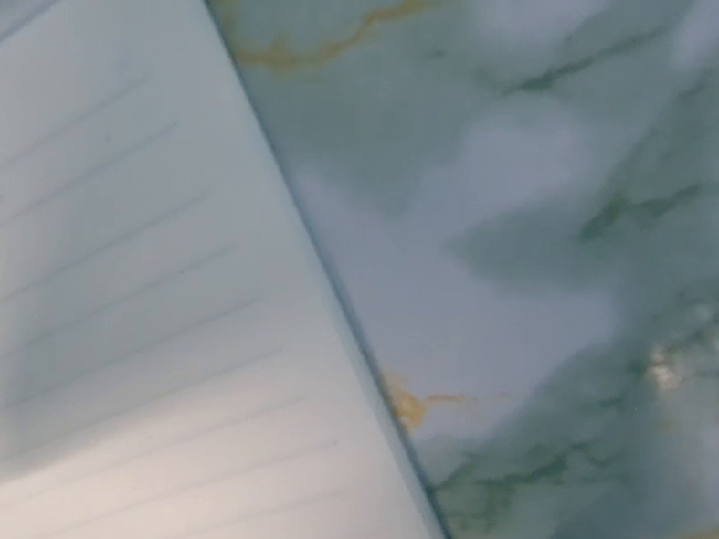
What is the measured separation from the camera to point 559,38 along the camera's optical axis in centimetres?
8.6

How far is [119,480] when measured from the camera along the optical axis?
0.101 metres

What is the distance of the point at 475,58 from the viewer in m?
0.086

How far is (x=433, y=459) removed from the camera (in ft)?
0.334

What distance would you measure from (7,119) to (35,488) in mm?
62

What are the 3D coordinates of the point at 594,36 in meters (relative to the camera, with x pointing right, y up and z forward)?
(0.027, 0.027, 0.086)

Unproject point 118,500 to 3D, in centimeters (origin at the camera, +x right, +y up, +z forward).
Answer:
(-4.3, -3.9, 10.2)

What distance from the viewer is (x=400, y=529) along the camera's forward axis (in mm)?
105

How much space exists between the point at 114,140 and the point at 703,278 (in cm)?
8.1

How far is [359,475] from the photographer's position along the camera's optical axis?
102mm

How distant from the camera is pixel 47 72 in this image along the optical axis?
0.082 metres

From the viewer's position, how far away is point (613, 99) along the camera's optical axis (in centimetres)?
8.8

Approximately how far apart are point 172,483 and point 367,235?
5.2 cm

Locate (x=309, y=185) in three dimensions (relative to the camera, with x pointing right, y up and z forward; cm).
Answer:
(-0.8, 1.1, 8.9)

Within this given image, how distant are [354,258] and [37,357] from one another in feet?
0.181

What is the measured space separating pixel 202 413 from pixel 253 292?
22mm

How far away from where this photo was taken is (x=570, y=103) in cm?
8.8

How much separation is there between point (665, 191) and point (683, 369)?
2.4 cm
